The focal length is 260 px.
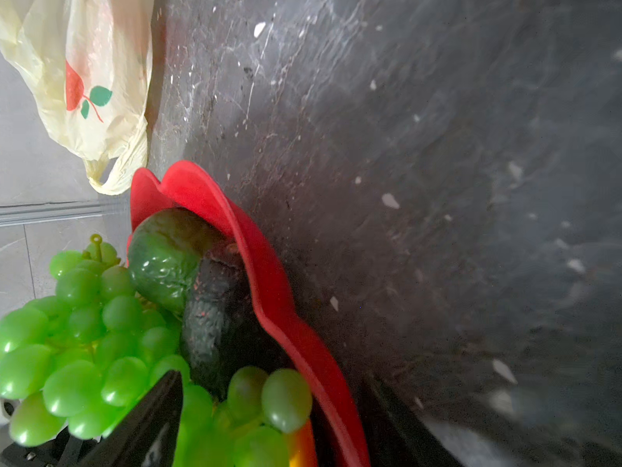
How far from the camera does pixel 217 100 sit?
0.165 m

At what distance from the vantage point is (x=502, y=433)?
0.088 m

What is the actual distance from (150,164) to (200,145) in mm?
141

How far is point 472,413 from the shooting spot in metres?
0.093

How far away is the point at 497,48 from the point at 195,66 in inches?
7.08

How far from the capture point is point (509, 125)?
0.075 metres

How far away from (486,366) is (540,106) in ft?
0.223

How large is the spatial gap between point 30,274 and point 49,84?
22.55 inches

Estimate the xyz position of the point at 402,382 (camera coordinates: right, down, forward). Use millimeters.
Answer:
(34, 54, 107)

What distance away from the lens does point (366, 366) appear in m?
0.118

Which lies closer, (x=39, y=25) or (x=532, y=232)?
(x=532, y=232)

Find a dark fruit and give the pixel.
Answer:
(212, 323)

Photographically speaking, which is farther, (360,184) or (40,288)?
(40,288)

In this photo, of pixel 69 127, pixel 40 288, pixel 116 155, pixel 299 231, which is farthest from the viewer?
pixel 40 288

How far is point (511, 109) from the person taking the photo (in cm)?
7.5

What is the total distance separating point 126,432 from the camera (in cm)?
5.9

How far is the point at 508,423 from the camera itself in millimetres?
87

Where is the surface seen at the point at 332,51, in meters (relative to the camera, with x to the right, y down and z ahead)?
(0.008, -0.067, 0.104)
